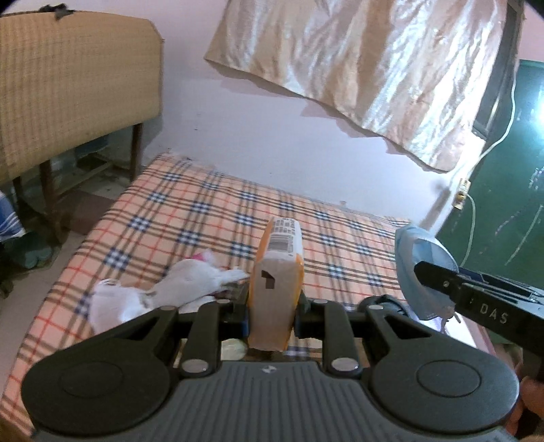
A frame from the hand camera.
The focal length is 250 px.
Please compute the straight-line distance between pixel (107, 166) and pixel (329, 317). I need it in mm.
1386 millimetres

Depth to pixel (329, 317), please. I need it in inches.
3.5 inches

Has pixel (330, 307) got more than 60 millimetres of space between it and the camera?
Yes

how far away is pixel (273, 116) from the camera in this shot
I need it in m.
1.048 metres

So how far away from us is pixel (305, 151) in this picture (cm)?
112.5 centimetres

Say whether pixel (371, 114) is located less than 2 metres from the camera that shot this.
Yes

